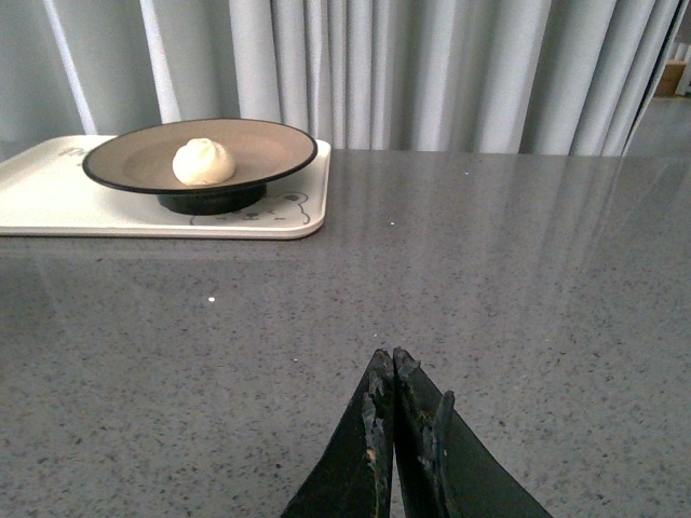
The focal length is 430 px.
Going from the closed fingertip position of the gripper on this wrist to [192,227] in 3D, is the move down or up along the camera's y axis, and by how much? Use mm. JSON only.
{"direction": "up", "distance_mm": 55}

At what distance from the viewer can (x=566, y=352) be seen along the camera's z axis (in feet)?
0.888

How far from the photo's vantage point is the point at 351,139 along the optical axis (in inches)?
24.44

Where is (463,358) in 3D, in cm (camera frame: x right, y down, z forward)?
(7.3, 5.8, 26.4)

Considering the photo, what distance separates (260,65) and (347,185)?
208 millimetres

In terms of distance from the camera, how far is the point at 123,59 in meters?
0.590

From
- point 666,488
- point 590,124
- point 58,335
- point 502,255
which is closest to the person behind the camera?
point 666,488

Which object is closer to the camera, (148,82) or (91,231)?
(91,231)

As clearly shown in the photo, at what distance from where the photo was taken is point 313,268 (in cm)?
35.0

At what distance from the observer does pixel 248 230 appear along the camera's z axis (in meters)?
0.377

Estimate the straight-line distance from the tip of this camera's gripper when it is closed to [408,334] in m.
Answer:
0.188

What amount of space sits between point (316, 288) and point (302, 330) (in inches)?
1.96

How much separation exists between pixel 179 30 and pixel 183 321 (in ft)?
1.422

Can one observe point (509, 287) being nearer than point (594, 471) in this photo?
No

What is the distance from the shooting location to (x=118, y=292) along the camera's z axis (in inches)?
12.51

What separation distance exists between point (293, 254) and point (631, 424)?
0.261 m

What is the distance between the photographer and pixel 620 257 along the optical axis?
0.375m

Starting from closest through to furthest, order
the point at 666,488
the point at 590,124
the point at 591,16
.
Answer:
the point at 666,488 < the point at 591,16 < the point at 590,124

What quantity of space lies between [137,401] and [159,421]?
0.021 meters

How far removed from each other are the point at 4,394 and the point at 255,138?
1.178 ft

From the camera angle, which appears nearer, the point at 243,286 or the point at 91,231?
the point at 243,286

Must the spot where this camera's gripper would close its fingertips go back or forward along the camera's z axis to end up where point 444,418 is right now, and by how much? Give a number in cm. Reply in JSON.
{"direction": "back", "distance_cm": 2.7}

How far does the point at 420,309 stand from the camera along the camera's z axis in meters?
0.307

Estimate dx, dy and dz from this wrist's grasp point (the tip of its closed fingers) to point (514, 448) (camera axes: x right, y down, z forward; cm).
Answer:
(7.6, 6.9, 11.1)

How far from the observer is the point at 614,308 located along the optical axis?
312 millimetres

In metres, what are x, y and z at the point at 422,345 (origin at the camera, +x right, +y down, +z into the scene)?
(0.049, 0.052, 0.274)

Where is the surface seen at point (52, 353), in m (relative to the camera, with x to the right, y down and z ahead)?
(-0.181, 0.055, 0.263)
